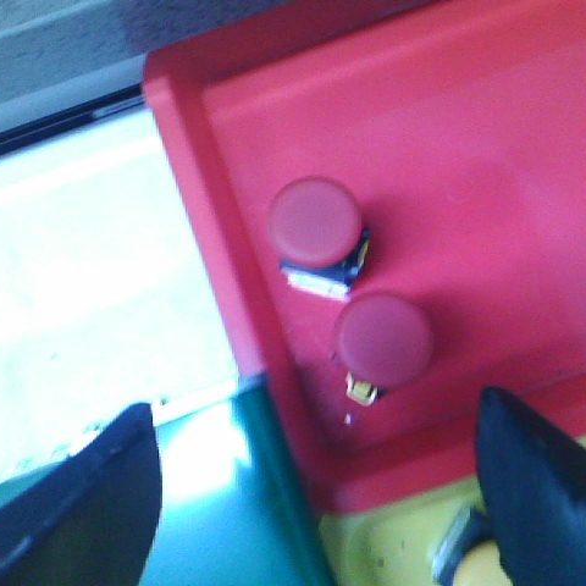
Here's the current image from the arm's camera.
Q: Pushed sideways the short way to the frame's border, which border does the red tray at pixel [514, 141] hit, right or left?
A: right
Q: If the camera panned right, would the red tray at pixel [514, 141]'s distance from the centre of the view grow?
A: no
